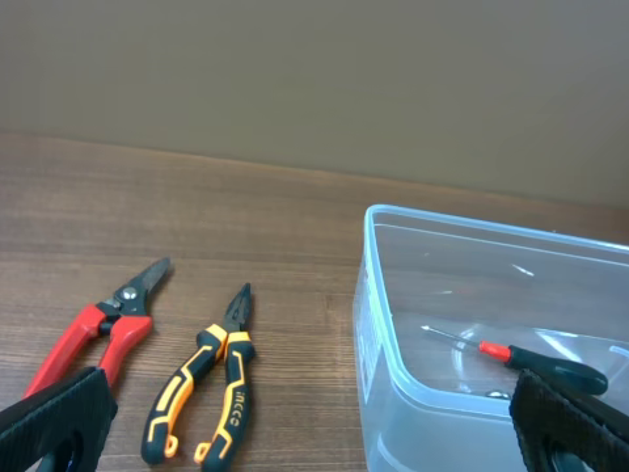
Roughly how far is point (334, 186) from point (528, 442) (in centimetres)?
51.6

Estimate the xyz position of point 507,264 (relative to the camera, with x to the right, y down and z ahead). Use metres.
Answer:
(0.167, 0.024, 0.365)

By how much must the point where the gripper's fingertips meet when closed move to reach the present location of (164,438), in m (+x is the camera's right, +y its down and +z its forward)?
(-0.082, 0.078, 0.139)

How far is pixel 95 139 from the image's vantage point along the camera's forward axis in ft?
1.901

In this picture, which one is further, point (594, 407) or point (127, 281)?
point (127, 281)

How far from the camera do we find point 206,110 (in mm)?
570

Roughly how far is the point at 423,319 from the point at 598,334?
17.7cm

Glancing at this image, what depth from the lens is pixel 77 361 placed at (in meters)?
0.286

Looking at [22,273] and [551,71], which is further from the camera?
[551,71]

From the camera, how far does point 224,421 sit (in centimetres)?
24.8

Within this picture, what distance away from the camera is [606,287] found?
14.89 inches

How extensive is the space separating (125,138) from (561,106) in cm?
61.9

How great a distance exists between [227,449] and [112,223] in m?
0.281

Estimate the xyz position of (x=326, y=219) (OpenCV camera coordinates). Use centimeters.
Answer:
(1.5, -2.0, 51.1)

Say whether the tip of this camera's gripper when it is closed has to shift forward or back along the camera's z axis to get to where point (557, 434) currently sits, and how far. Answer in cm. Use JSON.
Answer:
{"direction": "back", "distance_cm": 1.7}

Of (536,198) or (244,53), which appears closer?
(244,53)

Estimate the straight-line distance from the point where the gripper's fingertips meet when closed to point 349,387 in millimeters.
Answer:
230

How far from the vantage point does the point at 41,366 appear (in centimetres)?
27.9

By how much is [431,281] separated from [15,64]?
21.74 inches

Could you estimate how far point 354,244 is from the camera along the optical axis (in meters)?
0.476

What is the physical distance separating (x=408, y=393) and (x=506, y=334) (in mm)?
236

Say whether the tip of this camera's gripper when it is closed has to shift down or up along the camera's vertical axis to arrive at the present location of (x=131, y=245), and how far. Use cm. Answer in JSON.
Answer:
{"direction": "up", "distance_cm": 2.5}

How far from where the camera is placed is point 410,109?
1.941 feet

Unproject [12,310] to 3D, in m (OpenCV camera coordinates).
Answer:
(-0.224, 0.055, 0.313)

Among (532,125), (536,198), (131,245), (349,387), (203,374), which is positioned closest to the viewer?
(203,374)

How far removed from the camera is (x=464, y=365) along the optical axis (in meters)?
0.349

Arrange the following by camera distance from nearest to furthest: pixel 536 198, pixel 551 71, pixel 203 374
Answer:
pixel 203 374, pixel 551 71, pixel 536 198
